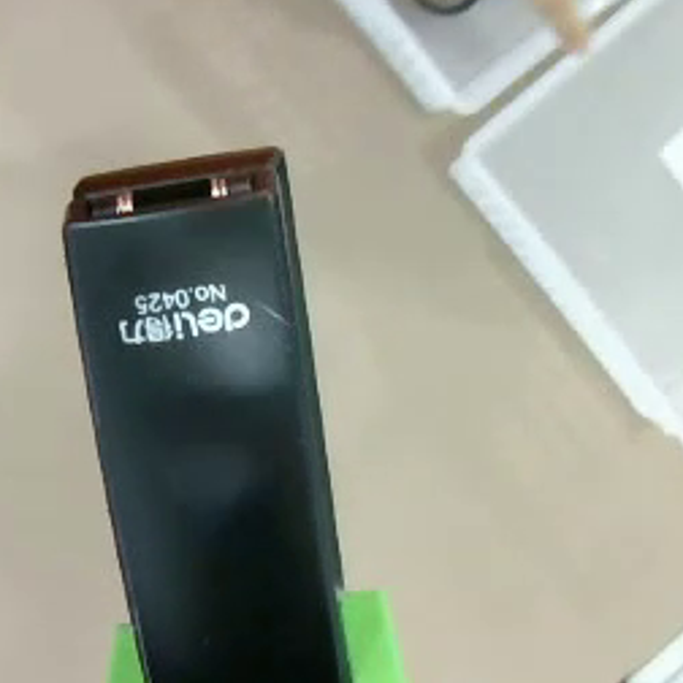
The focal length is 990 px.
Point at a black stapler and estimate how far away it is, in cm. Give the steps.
Pixel: (210, 535)
Edge pixels: (120, 566), (335, 533)
Size in the image = sqrt((335 - 120)**2 + (566 - 533)**2) = 218 px
Physical size ~ 2.6 cm
Depth = focal length * physical size / size in the image = 990 * 2.6 / 218 = 11.8 cm
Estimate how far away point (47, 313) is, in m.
0.538
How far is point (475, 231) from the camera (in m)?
0.546
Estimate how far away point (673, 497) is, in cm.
57.1
